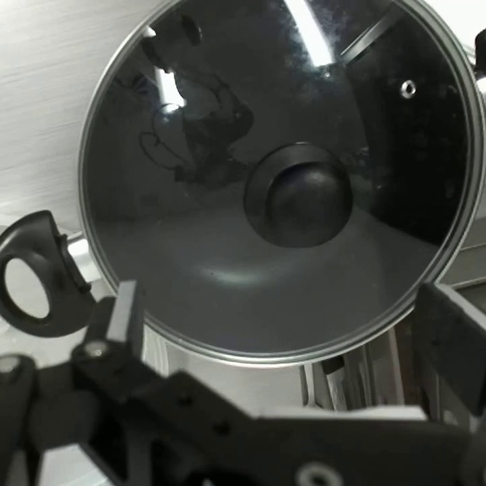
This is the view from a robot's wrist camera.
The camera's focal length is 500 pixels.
Input: gripper aperture needed for the dark round knob? Tell me briefly.
Output: The dark round knob measures 56 millimeters across.
Input: Estimate depth: the pot handle seen at (31, 241). Use a full sentence.
Output: Judging by eye, the pot handle seen at (31, 241) is 301 millimeters from the camera.
Input: Taking depth into account, what's the distance between the pot handle seen at (31, 241) and the lid seen at (280, 177)? Use a full sentence.
Output: The real-world distance between the pot handle seen at (31, 241) and the lid seen at (280, 177) is approximately 153 millimeters.
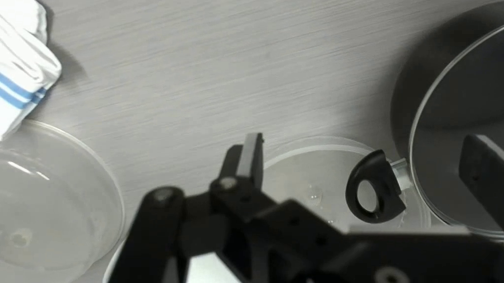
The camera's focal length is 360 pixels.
Input: gripper aperture needed for the pot handle seen at (372, 171)? Tell me briefly.
Output: The pot handle seen at (372, 171) measures 57 millimeters across.
Input: Estimate depth: the pot handle seen at (372, 171). Use a full sentence.
Output: Judging by eye, the pot handle seen at (372, 171) is 365 millimeters from the camera.
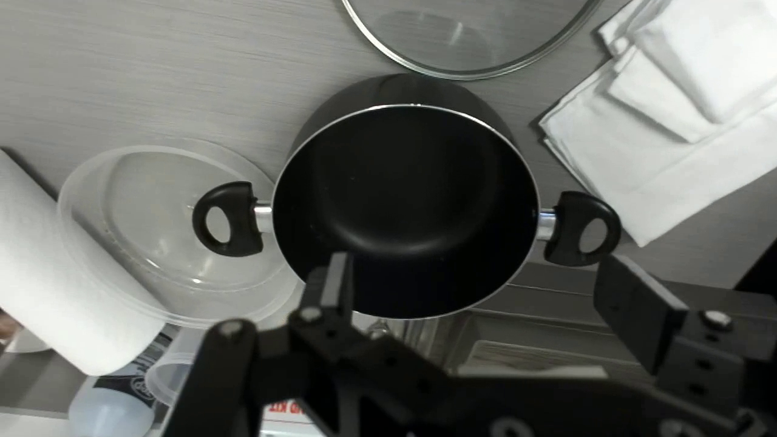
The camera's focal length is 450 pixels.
Input: Estimate depth: the pot handle seen at (581, 208). Use a full sentence.
Output: Judging by eye, the pot handle seen at (581, 208) is 403 millimeters from the camera.
